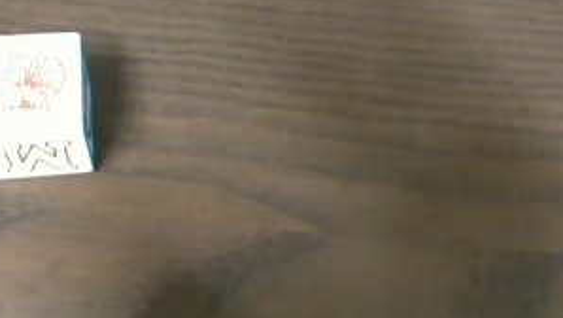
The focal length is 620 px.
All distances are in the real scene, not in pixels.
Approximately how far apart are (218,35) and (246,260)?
7.4 centimetres

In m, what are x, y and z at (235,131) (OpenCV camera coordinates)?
(-0.014, -0.008, 0.185)

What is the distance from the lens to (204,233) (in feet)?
0.562

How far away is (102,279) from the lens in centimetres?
16.2

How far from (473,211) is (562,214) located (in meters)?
0.028

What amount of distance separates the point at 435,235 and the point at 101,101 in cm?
10.7

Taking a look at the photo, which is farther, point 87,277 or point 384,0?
point 384,0

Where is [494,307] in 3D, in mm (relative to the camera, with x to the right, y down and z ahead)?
(60, 42, 178)

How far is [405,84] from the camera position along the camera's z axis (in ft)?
0.663

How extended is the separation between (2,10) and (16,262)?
0.082 m

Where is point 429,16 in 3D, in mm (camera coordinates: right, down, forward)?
(51, -49, 215)

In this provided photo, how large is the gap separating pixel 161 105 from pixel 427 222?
0.087 metres

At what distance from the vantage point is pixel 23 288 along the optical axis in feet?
0.515

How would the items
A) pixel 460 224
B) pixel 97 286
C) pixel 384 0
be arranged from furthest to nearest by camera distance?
1. pixel 384 0
2. pixel 460 224
3. pixel 97 286

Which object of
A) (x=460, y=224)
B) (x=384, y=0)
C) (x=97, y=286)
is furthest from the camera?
(x=384, y=0)

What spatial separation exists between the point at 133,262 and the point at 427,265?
0.083 meters

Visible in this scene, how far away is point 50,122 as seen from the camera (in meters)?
0.147

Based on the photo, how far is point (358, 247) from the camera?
0.584 ft

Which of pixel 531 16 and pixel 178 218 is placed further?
pixel 531 16

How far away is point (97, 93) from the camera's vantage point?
0.598 feet

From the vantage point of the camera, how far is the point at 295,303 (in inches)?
6.63

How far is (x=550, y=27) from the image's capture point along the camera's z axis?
0.222m
